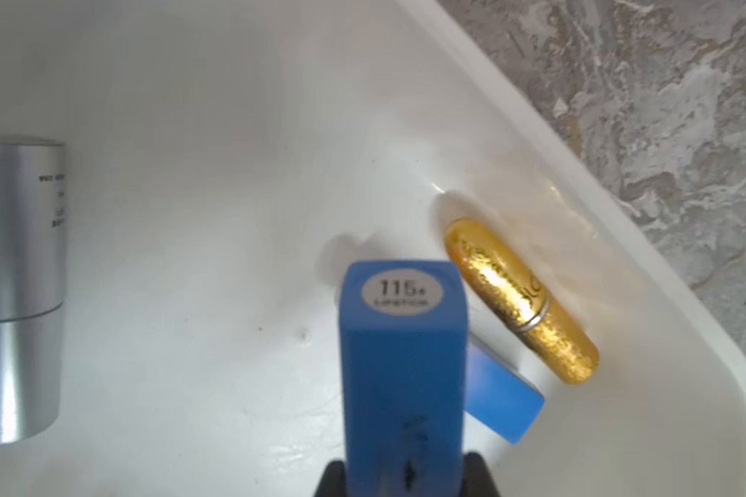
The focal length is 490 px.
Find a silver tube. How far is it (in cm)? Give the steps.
Location: (5, 291)
Endpoints: (8, 140), (10, 443)
Apparent size = √((10 - 8)² + (443 - 140)²) = 303 px
Physical size ≈ 8.1 cm
Depth = focal length × physical size / apparent size = 490 × 8.1 / 303 = 13.1 cm
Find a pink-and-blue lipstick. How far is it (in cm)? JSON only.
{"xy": [400, 374], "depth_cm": 6.9}
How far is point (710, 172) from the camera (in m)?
0.200
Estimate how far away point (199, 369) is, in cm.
15.4
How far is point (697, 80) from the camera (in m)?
0.191
